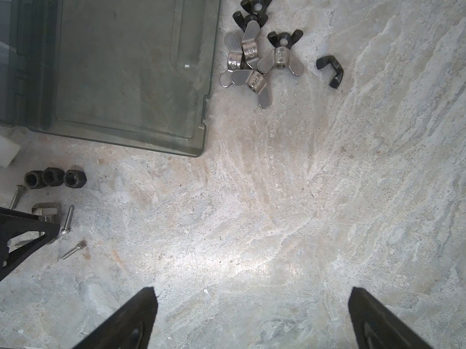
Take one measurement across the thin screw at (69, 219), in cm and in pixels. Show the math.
Actual size ≈ 3.8 cm
Endpoints: (64, 234), (74, 207)
Apparent size = sqrt((74 - 64)^2 + (234 - 207)^2) = 29 px
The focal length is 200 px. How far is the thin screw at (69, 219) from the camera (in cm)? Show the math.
Distance = focal length * actual size / apparent size = 200 * 3.8 / 29 = 26.2 cm
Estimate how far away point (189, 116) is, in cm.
25.4
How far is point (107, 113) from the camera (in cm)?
25.8
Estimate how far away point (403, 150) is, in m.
0.24
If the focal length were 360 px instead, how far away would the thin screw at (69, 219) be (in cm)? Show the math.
Distance = focal length * actual size / apparent size = 360 * 3.8 / 29 = 47.2 cm
